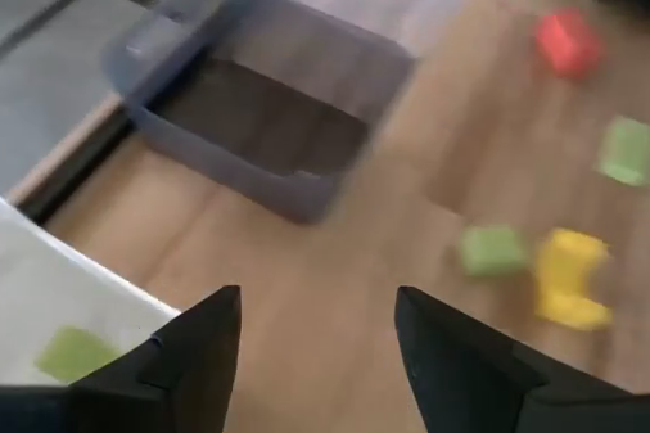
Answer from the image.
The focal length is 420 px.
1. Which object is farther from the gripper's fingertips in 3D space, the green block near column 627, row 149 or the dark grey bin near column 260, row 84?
green block
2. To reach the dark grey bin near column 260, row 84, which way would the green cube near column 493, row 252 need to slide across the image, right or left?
left
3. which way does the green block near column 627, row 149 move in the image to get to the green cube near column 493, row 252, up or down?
down
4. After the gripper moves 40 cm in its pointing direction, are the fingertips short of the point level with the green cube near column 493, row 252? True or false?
False.
